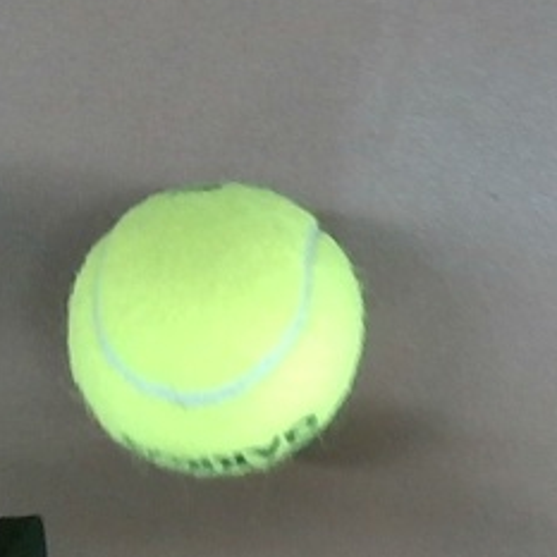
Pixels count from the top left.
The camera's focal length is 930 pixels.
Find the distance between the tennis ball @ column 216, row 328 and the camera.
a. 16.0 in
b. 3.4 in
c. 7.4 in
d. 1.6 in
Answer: c
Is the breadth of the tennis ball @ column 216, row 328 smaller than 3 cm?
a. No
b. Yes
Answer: a
